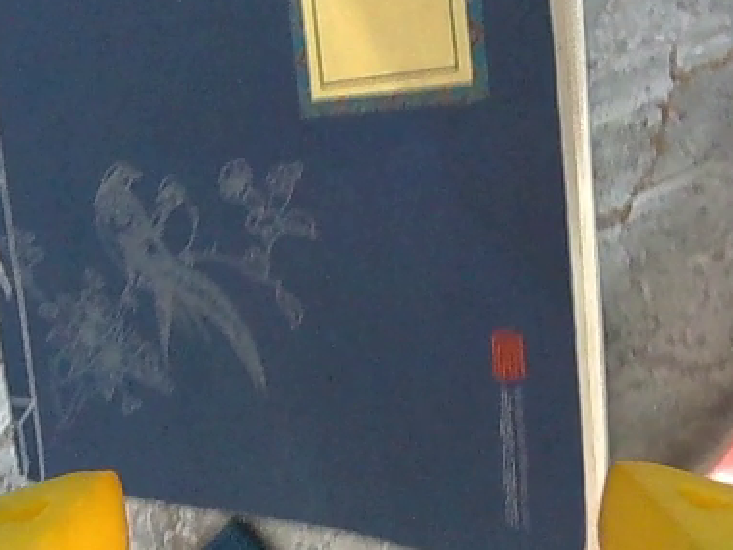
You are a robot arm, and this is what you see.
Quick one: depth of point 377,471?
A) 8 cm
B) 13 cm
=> B)
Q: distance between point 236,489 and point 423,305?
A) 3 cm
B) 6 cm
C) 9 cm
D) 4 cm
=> B)
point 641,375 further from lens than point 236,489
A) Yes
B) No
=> B)
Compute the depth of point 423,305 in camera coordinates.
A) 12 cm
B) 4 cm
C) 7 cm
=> A)
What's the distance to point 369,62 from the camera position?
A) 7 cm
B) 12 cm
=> B)
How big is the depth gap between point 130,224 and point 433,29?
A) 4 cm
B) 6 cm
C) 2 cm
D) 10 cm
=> A)
